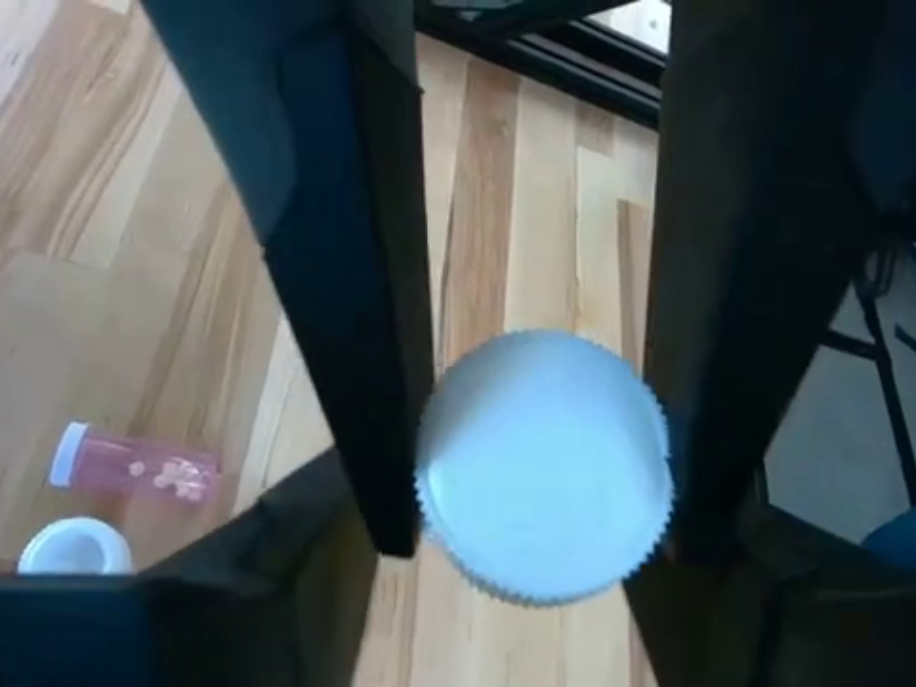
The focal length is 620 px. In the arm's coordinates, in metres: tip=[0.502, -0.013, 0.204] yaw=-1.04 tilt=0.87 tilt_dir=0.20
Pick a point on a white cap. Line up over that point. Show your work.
White cap: pixel (542, 468)
Where the gripper would land: (503, 456)
Gap right in the image: about -0.015 m (as if seen from straight overhead; perspective puts the point's pixel right of the landing spot)
Gap up in the image: about -0.013 m
Image right, in the arm's axes = (cos(yaw), sin(yaw)) = (cos(-1.04), sin(-1.04)) = (0.506, -0.862)
Image up, in the arm's axes = (-sin(yaw), cos(yaw)) = (0.862, 0.506)
Move = gap right * image right + gap up * image up = -0.015 * (0.506, -0.862) + (-0.013) * (0.862, 0.506) = (-0.019, 0.006) m
Target = tip + move = (0.502, -0.013) + (-0.019, 0.006) = (0.483, -0.007) m
Length of the move = sqrt((-0.019)^2 + 0.006^2) = 0.01992 m
Lined up before moving (within 0.02 m)? 0.01992 < 0.02, so yes
